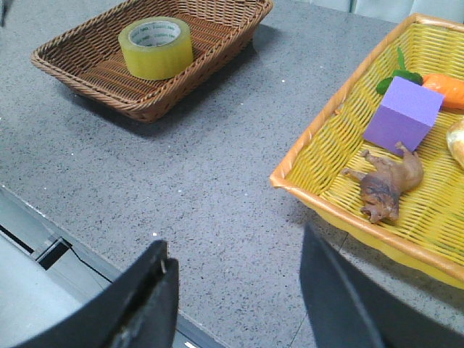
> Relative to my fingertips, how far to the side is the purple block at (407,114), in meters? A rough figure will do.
0.19m to the right
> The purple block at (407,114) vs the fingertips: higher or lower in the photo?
higher
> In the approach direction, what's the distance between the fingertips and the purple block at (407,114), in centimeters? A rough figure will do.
29cm
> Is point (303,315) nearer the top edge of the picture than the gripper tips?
no
